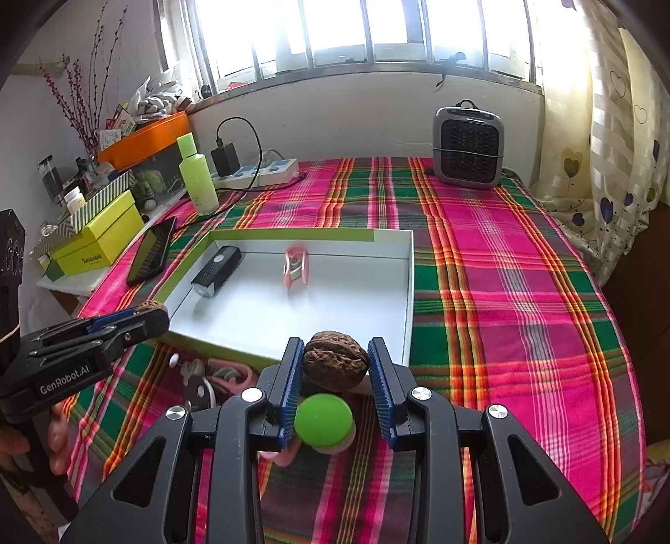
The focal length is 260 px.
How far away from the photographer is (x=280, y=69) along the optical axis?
47.1 centimetres

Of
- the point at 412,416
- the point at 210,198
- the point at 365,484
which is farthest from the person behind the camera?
the point at 210,198

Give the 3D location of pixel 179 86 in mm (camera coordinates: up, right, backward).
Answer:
(502, -397, -432)

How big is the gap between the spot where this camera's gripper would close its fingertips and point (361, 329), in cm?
7.8

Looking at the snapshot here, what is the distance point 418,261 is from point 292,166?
0.341m

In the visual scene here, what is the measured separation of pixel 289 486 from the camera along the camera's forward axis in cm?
12.3

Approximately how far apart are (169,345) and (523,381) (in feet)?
1.029

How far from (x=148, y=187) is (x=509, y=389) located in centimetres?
77.4

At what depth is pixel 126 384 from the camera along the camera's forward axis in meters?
0.185

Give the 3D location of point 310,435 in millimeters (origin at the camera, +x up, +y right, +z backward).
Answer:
(-85, -12, -124)

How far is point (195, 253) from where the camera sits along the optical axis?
273 millimetres

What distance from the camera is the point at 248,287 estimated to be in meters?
0.258

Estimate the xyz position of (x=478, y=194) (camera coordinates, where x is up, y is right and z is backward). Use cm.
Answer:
(13.9, 23.2, -34.9)

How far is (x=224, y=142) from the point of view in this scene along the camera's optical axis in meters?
0.597

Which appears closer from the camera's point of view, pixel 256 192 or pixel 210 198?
pixel 210 198

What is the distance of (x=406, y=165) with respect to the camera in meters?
0.458

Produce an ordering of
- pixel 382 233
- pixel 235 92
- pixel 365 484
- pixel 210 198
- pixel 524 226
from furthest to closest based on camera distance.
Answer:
pixel 235 92
pixel 210 198
pixel 524 226
pixel 382 233
pixel 365 484

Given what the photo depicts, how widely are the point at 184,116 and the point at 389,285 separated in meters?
0.677

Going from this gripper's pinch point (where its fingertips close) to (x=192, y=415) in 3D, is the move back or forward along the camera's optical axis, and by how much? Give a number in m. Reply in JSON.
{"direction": "back", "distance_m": 0.060}

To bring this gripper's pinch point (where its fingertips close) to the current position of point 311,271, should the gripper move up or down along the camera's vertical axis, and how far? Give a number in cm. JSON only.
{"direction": "up", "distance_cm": 4.6}

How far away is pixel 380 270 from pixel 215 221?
292 mm

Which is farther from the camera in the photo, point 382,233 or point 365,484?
point 382,233

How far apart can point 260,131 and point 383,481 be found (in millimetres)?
717

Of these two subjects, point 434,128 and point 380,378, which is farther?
point 434,128

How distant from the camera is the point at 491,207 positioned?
0.317 m

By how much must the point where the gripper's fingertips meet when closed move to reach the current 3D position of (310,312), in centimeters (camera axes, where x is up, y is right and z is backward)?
(0.9, -2.1, -9.5)

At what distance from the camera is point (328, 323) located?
21.3 cm
